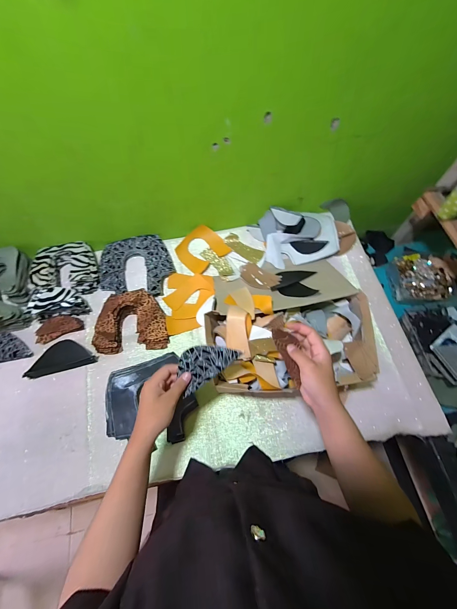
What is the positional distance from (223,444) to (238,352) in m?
0.249

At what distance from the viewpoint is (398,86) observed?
536 mm

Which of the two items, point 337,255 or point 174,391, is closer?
point 174,391

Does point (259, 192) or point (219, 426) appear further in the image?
point (259, 192)

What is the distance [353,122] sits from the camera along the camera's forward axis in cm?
58.2

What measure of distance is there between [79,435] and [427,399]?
76.8cm

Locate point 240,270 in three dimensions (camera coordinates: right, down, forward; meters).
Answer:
(0.032, -0.094, 0.722)

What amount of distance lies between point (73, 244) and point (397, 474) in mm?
1540

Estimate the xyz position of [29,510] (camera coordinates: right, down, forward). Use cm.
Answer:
(-39.5, 41.0, 52.3)

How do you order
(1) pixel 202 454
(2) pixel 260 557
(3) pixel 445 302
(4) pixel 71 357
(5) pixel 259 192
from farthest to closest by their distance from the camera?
(3) pixel 445 302 → (5) pixel 259 192 → (4) pixel 71 357 → (1) pixel 202 454 → (2) pixel 260 557

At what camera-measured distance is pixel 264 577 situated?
20.3 centimetres

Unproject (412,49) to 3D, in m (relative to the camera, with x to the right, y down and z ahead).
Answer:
(0.338, -0.467, 0.483)

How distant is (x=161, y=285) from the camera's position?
2.275ft

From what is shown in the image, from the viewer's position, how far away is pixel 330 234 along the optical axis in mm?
730

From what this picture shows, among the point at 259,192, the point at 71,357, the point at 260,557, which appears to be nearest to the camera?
the point at 260,557

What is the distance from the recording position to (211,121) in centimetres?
51.4

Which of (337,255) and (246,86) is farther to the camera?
(337,255)

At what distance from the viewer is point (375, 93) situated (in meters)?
0.538

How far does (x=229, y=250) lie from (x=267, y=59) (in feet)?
1.347

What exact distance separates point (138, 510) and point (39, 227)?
684mm

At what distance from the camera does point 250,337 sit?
53.4cm

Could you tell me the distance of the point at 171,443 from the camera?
56.2 centimetres

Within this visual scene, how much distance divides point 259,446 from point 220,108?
68.0 centimetres
